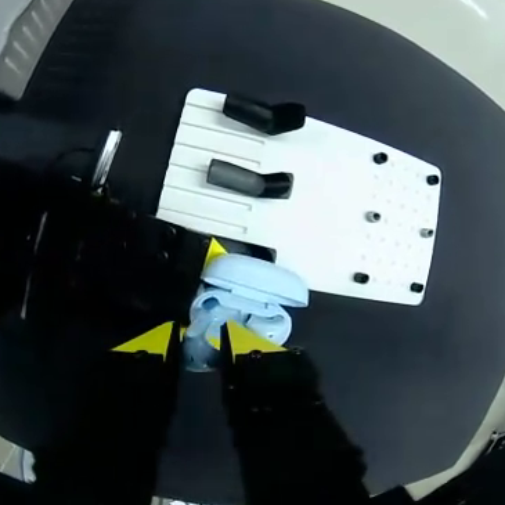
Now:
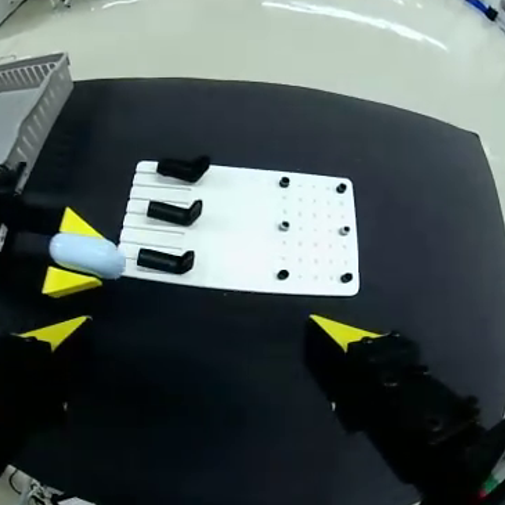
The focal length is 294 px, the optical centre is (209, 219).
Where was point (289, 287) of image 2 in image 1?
[363, 290]
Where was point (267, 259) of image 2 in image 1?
[348, 256]
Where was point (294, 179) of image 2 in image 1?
[389, 155]
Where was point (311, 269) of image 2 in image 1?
[387, 272]
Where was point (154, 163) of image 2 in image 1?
[216, 96]
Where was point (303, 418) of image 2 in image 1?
[339, 421]
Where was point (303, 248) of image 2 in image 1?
[385, 246]
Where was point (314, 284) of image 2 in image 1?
[386, 290]
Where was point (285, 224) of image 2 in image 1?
[374, 215]
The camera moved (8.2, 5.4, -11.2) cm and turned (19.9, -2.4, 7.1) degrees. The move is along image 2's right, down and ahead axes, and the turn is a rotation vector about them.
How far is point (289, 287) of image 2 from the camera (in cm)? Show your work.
In image 1: (363, 290)
Lens distortion: too large to triangulate
Estimated depth ≈ 32.3 cm
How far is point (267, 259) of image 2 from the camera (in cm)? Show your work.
In image 1: (348, 256)
Lens distortion: too large to triangulate
Estimated depth ≈ 33.6 cm
